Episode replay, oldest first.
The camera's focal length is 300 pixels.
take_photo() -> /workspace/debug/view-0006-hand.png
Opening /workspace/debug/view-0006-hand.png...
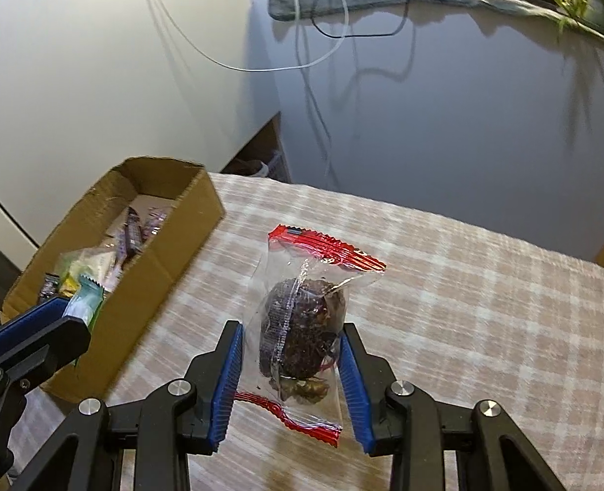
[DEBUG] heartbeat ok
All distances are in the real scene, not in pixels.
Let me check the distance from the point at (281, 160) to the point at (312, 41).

374 mm

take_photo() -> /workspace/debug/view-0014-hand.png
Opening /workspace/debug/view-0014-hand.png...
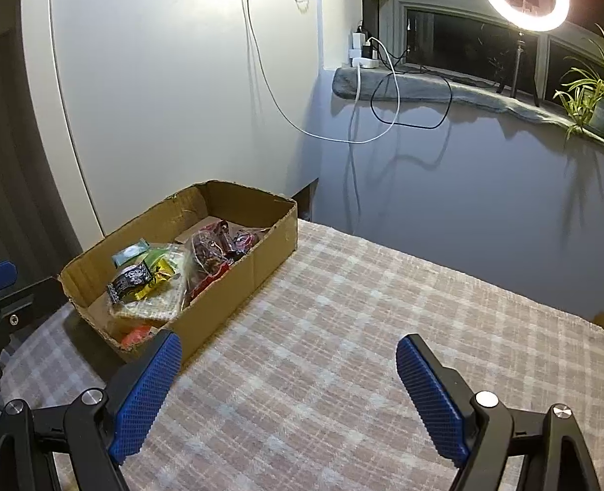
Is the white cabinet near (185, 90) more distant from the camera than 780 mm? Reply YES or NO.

NO

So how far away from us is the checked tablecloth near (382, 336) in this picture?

280 mm

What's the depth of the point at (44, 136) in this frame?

230 mm

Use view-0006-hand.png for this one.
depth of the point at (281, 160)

857 mm

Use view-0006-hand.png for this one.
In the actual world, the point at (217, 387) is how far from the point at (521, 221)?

816 mm

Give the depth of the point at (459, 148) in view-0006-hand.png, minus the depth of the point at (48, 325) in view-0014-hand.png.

325 mm

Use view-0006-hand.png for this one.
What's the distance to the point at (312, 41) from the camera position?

553 mm

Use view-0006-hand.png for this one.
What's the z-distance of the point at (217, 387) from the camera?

77 mm

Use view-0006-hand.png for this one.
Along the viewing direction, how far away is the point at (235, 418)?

188 mm

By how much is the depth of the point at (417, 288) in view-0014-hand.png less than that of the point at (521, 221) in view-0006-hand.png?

298 mm

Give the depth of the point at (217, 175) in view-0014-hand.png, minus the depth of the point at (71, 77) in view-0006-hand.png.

260 mm

